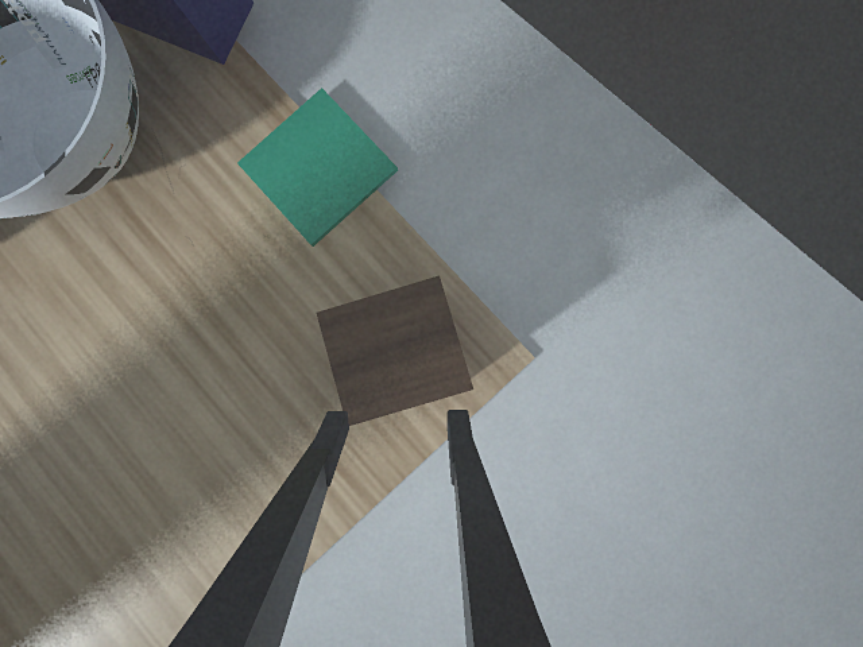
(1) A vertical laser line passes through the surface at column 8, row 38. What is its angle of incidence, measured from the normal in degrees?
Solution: 51°
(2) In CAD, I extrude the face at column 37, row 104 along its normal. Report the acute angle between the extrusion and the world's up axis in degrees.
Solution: 40°
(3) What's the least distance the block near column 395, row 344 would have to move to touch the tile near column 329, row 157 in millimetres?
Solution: 40 millimeters
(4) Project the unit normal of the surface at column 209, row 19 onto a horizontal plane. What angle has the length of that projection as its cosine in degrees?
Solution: 0°
